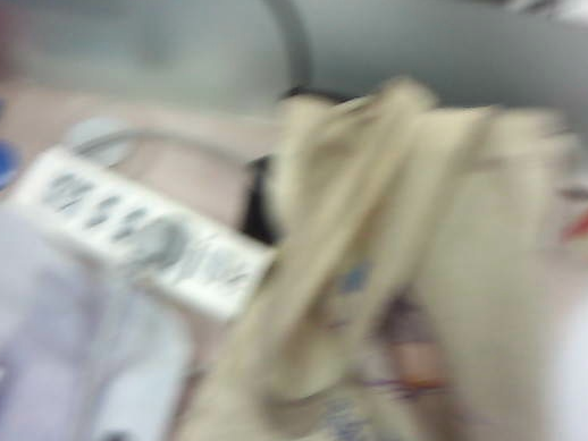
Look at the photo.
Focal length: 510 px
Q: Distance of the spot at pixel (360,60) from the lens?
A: 40.0cm
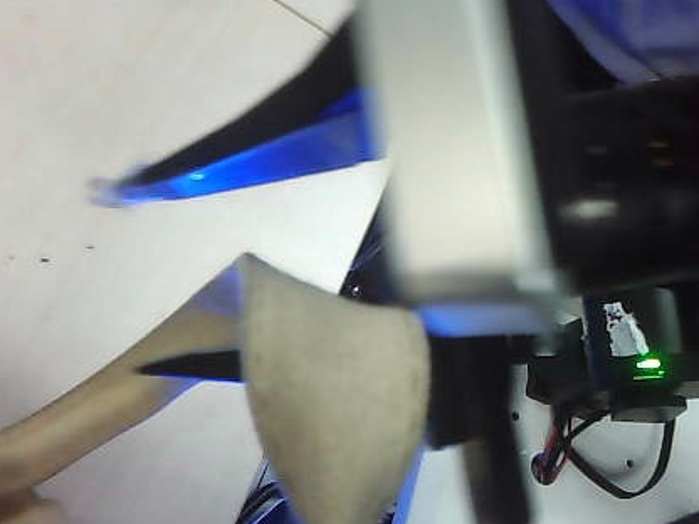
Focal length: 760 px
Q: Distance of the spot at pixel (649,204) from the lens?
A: 17.8cm
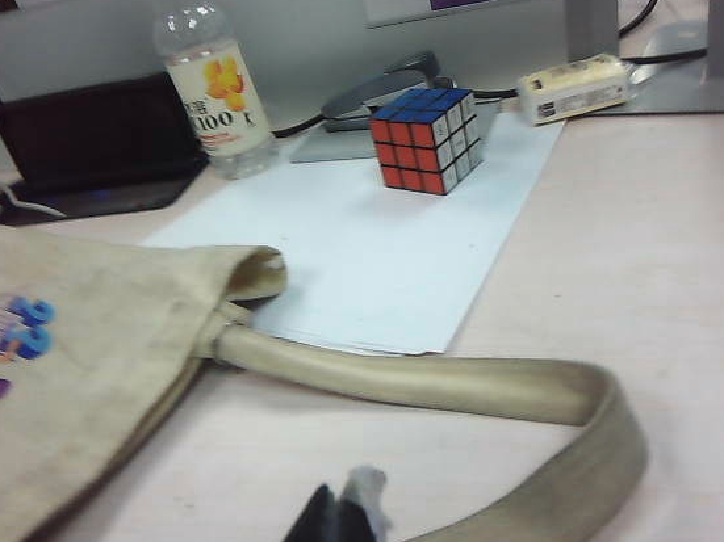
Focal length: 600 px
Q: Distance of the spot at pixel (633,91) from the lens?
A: 48.0cm
